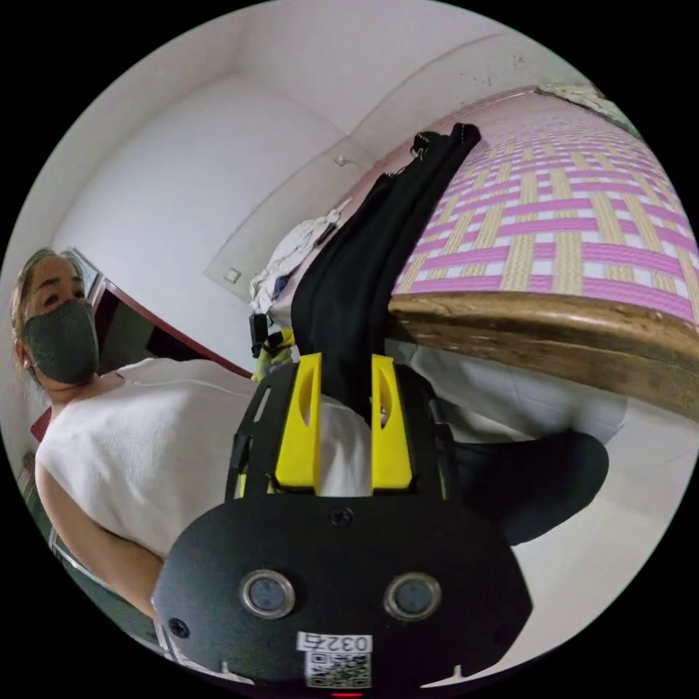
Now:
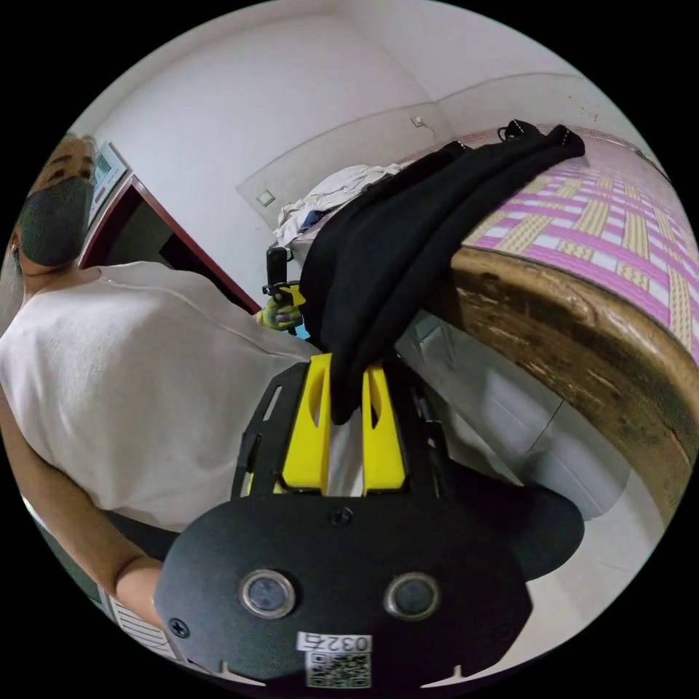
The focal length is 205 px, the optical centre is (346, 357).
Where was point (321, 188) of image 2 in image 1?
[279, 253]
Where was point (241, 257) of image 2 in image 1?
[226, 333]
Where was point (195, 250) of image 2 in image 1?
[180, 337]
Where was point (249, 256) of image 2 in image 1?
[233, 331]
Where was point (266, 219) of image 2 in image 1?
[239, 294]
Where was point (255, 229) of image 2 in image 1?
[231, 306]
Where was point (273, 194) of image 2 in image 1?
[238, 269]
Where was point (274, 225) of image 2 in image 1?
[247, 298]
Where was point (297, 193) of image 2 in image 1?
[259, 262]
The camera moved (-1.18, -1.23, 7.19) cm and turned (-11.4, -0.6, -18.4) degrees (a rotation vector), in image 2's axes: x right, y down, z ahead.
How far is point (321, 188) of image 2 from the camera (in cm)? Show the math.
Match in image 1: (279, 253)
Lens distortion: too large to triangulate
Depth ≈ 84.1 cm
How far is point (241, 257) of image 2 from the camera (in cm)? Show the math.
Match in image 1: (226, 333)
Lens distortion: too large to triangulate
Depth ≈ 121.2 cm
